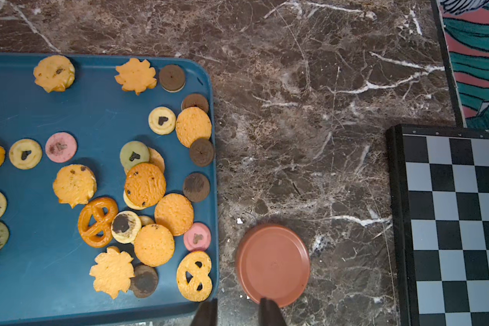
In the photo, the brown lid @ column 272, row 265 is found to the right of the gripper.
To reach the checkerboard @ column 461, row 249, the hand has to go right.
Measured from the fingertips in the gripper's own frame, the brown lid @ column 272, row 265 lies 3.8 centimeters right, 12.6 centimeters down and 14.4 centimeters forward.
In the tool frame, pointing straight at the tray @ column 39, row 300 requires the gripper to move down.
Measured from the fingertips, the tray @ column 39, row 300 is 26.8 centimeters away.
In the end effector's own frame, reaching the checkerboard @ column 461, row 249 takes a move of 26.1 centimeters right, 12.6 centimeters down and 16.8 centimeters forward.
